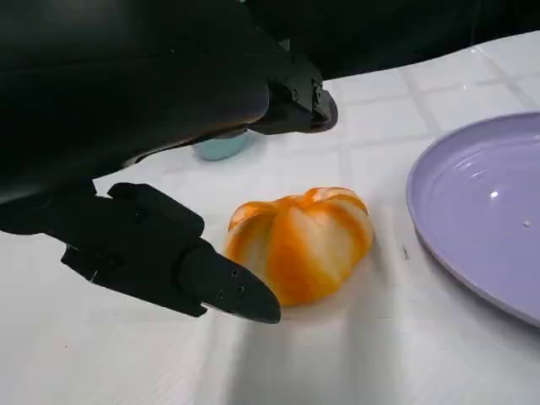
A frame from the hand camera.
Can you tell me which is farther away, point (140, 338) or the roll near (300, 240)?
point (140, 338)

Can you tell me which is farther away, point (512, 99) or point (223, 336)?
point (512, 99)

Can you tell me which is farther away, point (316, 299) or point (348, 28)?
point (348, 28)

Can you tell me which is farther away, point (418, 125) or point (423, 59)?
point (423, 59)

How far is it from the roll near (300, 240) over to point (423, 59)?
56.6 centimetres

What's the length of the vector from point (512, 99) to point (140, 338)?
40.2 centimetres

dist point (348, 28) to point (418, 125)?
35.1 centimetres

